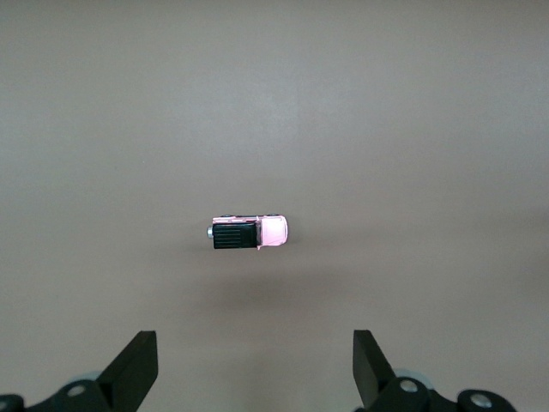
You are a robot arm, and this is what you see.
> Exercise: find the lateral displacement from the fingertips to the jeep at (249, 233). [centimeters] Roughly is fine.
Left by 4 centimetres
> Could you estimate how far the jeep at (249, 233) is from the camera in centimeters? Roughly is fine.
54 centimetres
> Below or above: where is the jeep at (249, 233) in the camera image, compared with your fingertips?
Above
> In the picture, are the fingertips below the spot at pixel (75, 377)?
No
